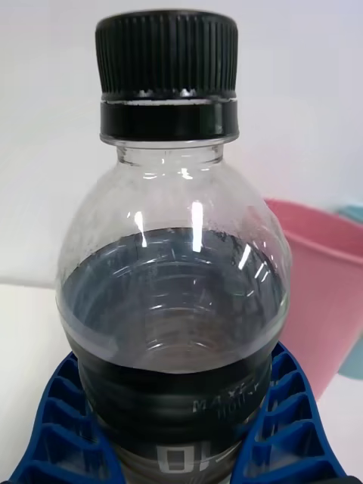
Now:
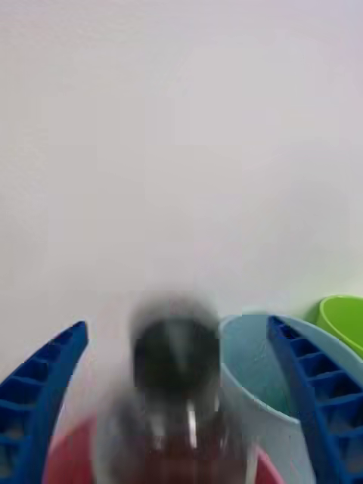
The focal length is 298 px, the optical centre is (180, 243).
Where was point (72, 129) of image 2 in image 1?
[287, 49]
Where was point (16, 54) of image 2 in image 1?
[273, 3]
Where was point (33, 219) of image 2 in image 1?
[251, 101]
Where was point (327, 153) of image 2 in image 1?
out of view
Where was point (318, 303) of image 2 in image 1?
out of view
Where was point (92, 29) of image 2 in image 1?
out of view
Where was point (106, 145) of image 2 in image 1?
[302, 62]
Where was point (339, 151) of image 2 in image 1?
out of view
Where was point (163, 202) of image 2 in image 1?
[324, 107]
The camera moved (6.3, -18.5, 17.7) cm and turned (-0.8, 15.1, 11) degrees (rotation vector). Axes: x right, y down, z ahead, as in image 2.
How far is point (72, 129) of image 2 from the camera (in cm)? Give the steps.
In image 1: (287, 49)
Lens distortion: small
Without the rotation = (287, 49) rotated by (0.8, -15.1, -11) degrees = (168, 42)
Parallax in x = 168 − 72 = 96 px
Pixels from centre = 168 − 180 = -12 px
Depth = (focal length × move right − pixels from centre × move ahead) / parallax = (298 × 6.3 − (-12) × 17.7) / 96 = (1877.4 − (-212.4)) / 96 = 2089.8 / 96 = 21.8 cm
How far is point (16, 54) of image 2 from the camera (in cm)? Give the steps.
In image 1: (273, 3)
Lens distortion: small
Without the rotation = (273, 3) rotated by (0.8, -15.1, -11) degrees = (146, -3)
Parallax in x = 146 − 16 = 130 px
Pixels from centre = 146 − 180 = -34 px
Depth = (focal length × move right − pixels from centre × move ahead) / parallax = (298 × 6.3 − (-34) × 17.7) / 130 = (1877.4 − (-601.8)) / 130 = 2479.2 / 130 = 19.1 cm
